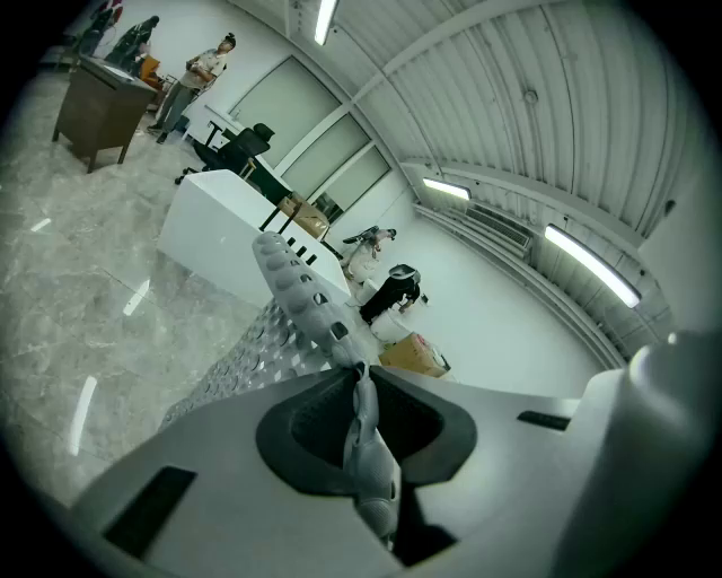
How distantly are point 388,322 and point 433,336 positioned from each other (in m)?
0.884

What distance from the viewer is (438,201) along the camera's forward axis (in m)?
3.636

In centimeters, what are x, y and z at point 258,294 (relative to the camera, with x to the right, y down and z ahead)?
(-77.3, 5.6, 119.0)

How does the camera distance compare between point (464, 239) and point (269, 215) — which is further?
point (464, 239)

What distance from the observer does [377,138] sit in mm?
3083

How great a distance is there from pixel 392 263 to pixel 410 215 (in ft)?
4.977

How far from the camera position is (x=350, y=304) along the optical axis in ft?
9.745

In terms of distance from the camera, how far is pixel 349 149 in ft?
10.284

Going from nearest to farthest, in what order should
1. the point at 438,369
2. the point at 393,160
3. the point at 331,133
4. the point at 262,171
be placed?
the point at 438,369 → the point at 262,171 → the point at 331,133 → the point at 393,160

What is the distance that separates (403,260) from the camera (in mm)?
4066

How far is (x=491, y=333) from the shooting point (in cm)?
224.2

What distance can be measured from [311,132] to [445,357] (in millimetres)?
4867

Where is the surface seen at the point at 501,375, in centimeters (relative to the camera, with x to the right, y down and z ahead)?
(204.4, 128.5, 188.7)

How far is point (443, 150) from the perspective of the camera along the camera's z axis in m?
2.141

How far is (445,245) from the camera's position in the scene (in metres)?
3.508

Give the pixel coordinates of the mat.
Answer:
[296, 292]

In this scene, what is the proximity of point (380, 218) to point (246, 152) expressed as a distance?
3368mm

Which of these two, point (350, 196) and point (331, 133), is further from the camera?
point (350, 196)
